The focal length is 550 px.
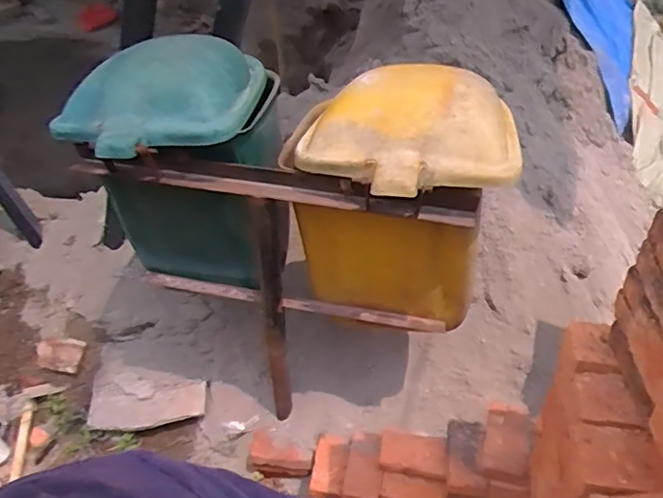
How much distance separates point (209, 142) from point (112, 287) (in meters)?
0.76

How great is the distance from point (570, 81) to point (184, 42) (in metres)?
1.69

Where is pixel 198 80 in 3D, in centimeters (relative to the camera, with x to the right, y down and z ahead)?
(-21.4, -27.2, 88.1)

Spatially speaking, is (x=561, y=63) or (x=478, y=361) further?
(x=561, y=63)

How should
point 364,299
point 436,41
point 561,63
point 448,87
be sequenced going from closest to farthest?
1. point 448,87
2. point 364,299
3. point 436,41
4. point 561,63

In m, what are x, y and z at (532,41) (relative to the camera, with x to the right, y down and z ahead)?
(0.752, -0.773, 2.043)

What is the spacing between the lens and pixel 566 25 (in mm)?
2277

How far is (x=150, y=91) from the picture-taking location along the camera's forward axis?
0.87 m

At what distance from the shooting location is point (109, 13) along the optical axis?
7.654ft

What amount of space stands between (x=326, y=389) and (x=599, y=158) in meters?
1.30

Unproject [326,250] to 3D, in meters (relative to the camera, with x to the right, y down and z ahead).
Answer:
(-0.010, 0.003, 1.016)

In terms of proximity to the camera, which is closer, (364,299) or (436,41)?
(364,299)

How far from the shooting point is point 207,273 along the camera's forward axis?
3.754 feet

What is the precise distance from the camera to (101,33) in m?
2.40

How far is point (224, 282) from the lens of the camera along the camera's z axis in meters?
1.14

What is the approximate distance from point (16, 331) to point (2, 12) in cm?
125.3

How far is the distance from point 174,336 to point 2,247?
1.714 ft

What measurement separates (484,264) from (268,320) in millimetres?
663

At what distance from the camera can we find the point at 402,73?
0.88 metres

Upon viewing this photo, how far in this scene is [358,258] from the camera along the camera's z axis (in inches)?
40.37

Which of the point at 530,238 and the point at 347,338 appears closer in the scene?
the point at 347,338

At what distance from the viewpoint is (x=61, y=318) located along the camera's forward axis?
146.5 centimetres

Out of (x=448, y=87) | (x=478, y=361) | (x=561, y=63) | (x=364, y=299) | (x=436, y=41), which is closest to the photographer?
(x=448, y=87)
